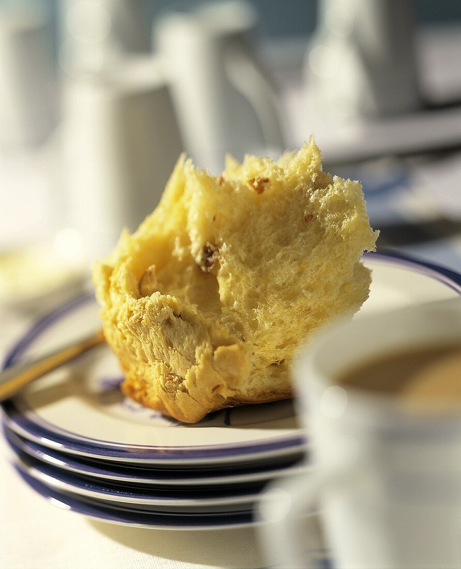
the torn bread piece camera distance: 48 centimetres
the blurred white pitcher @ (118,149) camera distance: 71 centimetres
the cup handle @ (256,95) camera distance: 83 centimetres
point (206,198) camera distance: 49 centimetres
